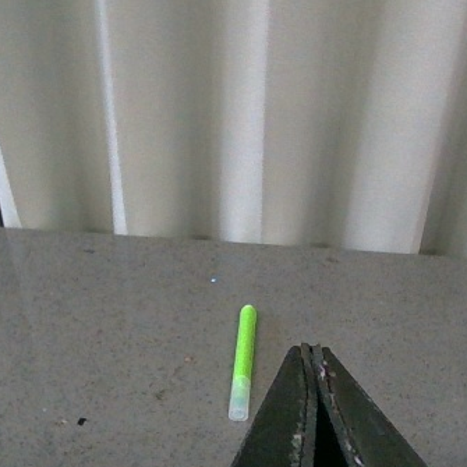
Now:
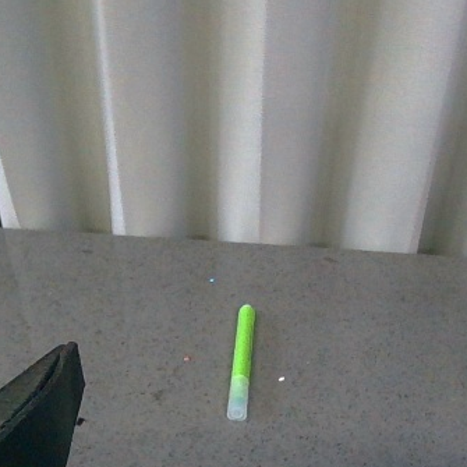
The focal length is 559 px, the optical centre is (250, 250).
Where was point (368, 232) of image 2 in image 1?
[370, 232]
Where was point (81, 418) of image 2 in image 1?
[83, 418]
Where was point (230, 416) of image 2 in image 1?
[232, 416]
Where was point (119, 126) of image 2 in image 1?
[121, 125]
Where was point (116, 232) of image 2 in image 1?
[118, 231]
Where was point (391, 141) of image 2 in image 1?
[393, 141]
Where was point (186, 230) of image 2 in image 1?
[187, 230]
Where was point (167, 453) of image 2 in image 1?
[169, 454]
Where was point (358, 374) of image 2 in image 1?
[360, 375]
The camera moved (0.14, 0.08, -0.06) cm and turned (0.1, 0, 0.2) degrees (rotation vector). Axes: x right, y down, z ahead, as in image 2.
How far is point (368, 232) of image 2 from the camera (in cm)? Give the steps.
Same point in image 1: (370, 232)
Lens distortion: small
With the camera's turn undone = (370, 232) rotated by (-0.1, 0, -0.2) degrees = (370, 233)
Disparity in x = 370 - 368 = 2 px, too small to triangulate
Estimated depth ≈ 67.0 cm
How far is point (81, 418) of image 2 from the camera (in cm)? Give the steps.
Same point in image 1: (83, 418)
Lens distortion: small
With the camera's turn undone = (83, 418) rotated by (-0.1, 0, -0.2) degrees = (84, 420)
Disparity in x = 84 - 81 = 3 px, too small to triangulate
Estimated depth ≈ 43.6 cm
